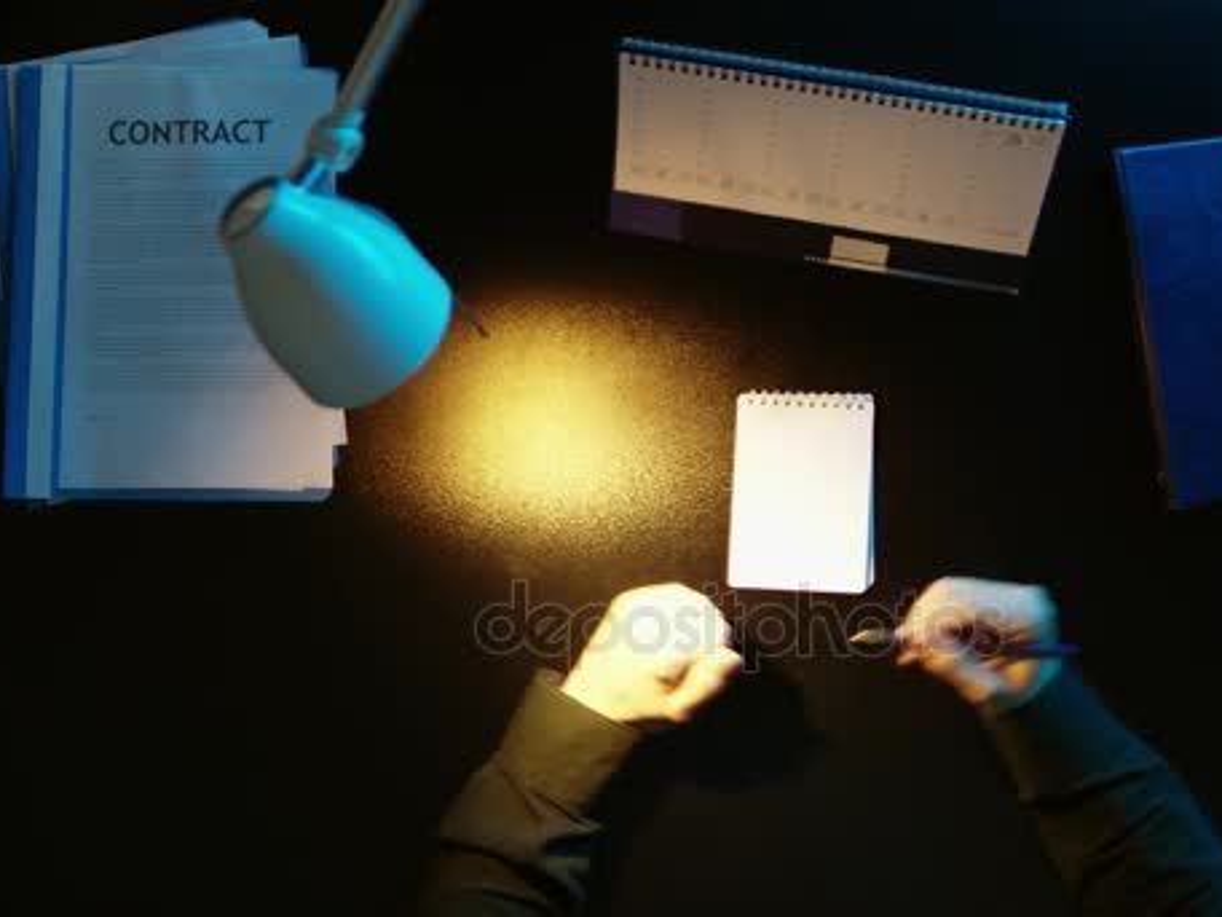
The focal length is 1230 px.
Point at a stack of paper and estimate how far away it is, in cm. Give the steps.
Pixel: (135, 266)
Edge pixels: (113, 46), (162, 497)
Size in the image = sqrt((162 - 113)^2 + (497 - 46)^2) = 454 px
Actual size ≈ 31.9 cm
Depth = focal length * actual size / size in the image = 1230 * 31.9 / 454 = 86.4 cm
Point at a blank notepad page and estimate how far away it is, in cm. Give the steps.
Pixel: (802, 492)
Edge pixels: (802, 591), (807, 392)
Size in the image = sqrt((807 - 802)^2 + (591 - 392)^2) = 199 px
Actual size ≈ 13.9 cm
Depth = focal length * actual size / size in the image = 1230 * 13.9 / 199 = 85.9 cm
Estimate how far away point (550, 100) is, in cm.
88.4
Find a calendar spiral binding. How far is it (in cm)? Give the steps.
Pixel: (848, 87)
Edge pixels: (623, 49), (1062, 119)
Size in the image = sqrt((1062 - 623)^2 + (119 - 49)^2) = 445 px
Actual size ≈ 29.2 cm
Depth = focal length * actual size / size in the image = 1230 * 29.2 / 445 = 80.7 cm
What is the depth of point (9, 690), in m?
0.87
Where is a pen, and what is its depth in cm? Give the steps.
Pixel: (990, 650)
Edge pixels: (850, 636), (1078, 652)
Size in the image = sqrt((1078 - 850)^2 + (652 - 636)^2) = 229 px
Actual size ≈ 15.8 cm
Depth = focal length * actual size / size in the image = 1230 * 15.8 / 229 = 84.9 cm
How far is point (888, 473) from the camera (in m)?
0.88
